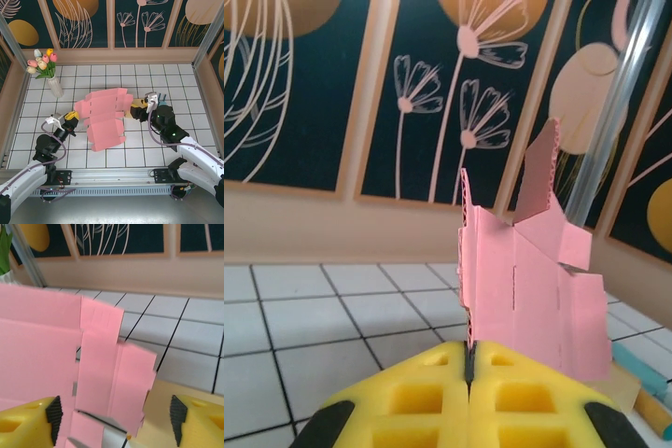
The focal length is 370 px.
Check whether the distance from the camera to the teal pen at column 648, row 378 is below 39 inches. True or false?
True
What's the camera's distance to the paper box at column 531, row 289 in inches? Number only.
7.3
What's the camera's distance to point column 558, row 78 in inches? Number only.
30.9
What's the range from the camera to point column 547, row 404 in inches? Number only.
2.7
Please tell me the depth of point column 280, row 191 as seen from the camera. Report lengths in inches. Number only.
22.4
How far back from the lens is point column 380, row 362 in inches? Number only.
16.3
